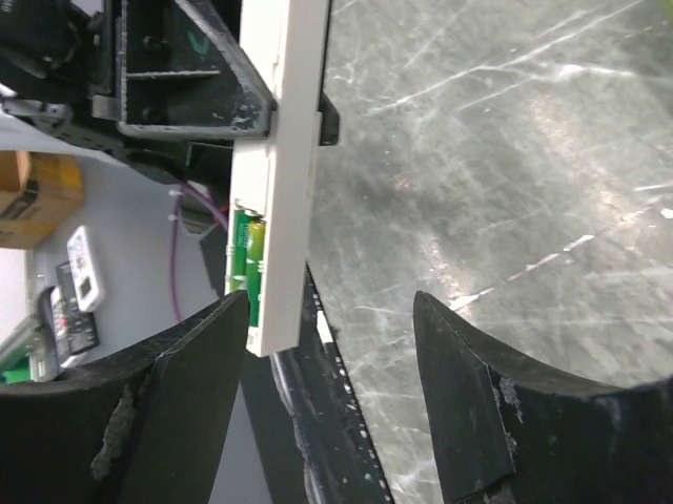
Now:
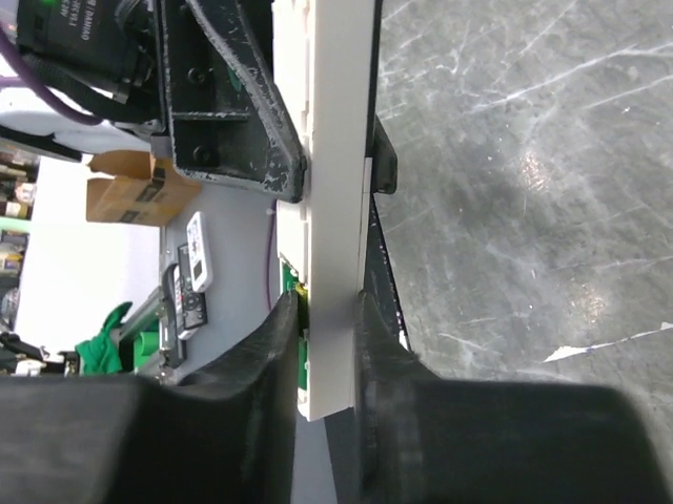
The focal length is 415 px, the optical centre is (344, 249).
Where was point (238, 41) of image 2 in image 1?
[206, 11]
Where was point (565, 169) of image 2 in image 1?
[447, 157]
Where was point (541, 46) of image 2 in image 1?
[420, 62]
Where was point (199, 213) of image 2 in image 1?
[83, 228]
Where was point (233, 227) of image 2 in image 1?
[128, 238]
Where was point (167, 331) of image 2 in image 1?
[43, 364]
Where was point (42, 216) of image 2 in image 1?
out of view
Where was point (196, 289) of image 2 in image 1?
[83, 308]
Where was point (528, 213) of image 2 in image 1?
[422, 194]
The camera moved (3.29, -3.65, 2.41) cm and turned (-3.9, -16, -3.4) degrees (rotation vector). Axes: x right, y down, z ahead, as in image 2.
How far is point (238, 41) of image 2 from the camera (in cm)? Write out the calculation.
Same point in image 1: (206, 11)
Lens distortion: small
With the camera's turn undone = (206, 11) rotated by (3.9, 16, 3.4) degrees = (338, -20)
Shift in x = 338 − 238 = 100 px
Pixels from centre = 338 − 344 = -6 px
Depth = (focal length × move right − pixels from centre × move ahead) ÷ shift = (415 × 3.29 − (-6) × 2.41) ÷ 100 = (1365.35 − (-14.46)) ÷ 100 = 1379.81 ÷ 100 = 13.8 cm
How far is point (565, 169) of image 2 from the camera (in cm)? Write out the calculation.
Same point in image 1: (447, 157)
Lens distortion: small
With the camera's turn undone = (447, 157) rotated by (3.9, 16, 3.4) degrees = (594, 124)
Shift in y = 124 − 169 = -45 px
Pixels from centre = 124 − 249 = -125 px
Depth = (focal length × move down − pixels from centre × move ahead) ÷ shift = (415 × (-3.65) − (-125) × 2.41) ÷ (-45) = (-1514.75 − (-301.25)) ÷ (-45) = -1213.5 ÷ (-45) = 27.0 cm
